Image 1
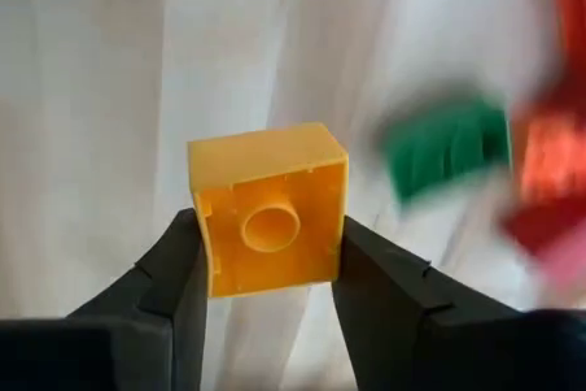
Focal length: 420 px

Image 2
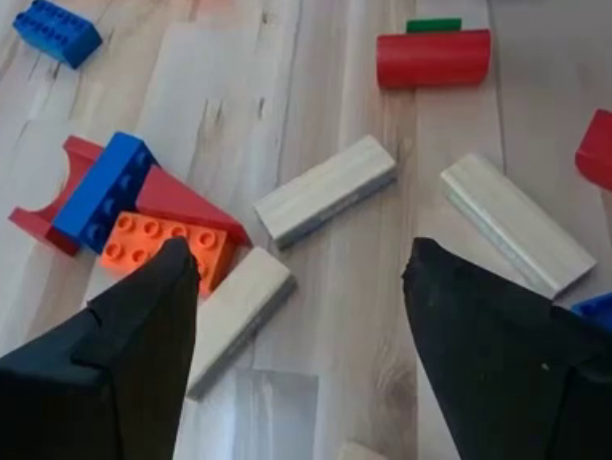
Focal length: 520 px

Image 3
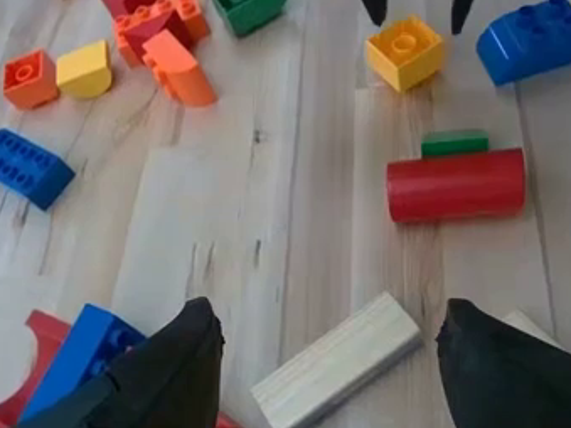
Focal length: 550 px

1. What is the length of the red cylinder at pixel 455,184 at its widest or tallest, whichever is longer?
Around 0.062 m, longest side.
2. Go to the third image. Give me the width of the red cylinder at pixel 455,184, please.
Roughly 0.030 m.
